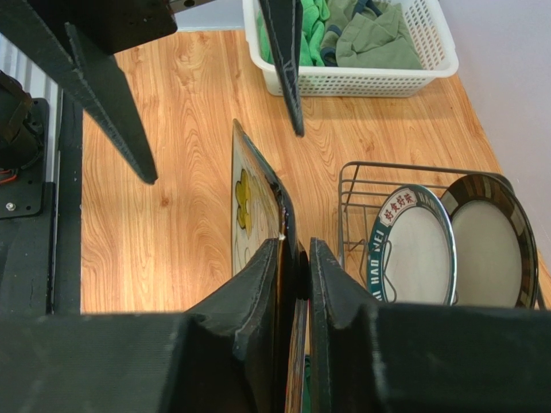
- Farther one, the spot at pixel (211, 24) or the spot at pixel (69, 291)? Format: JSON
- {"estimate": "spot at pixel (211, 24)"}
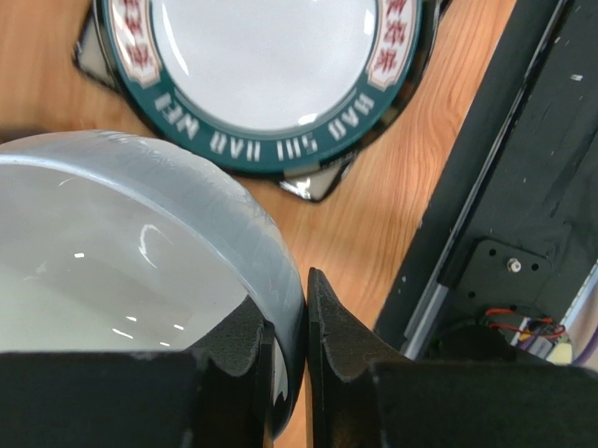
- Farther one, the spot at pixel (494, 378) or the spot at pixel (26, 236)? Format: JSON
- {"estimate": "spot at pixel (26, 236)"}
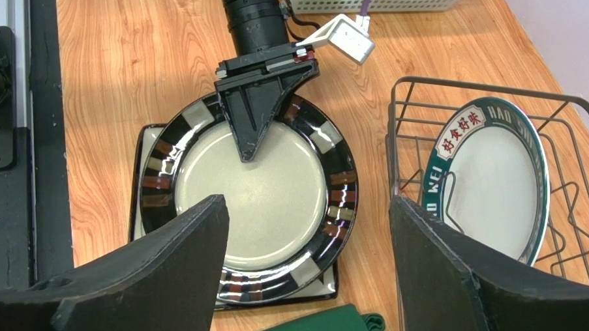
- Farther one, the spot at pixel (417, 187) or the spot at pixel (237, 17)? Format: JSON
- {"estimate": "spot at pixel (417, 187)"}
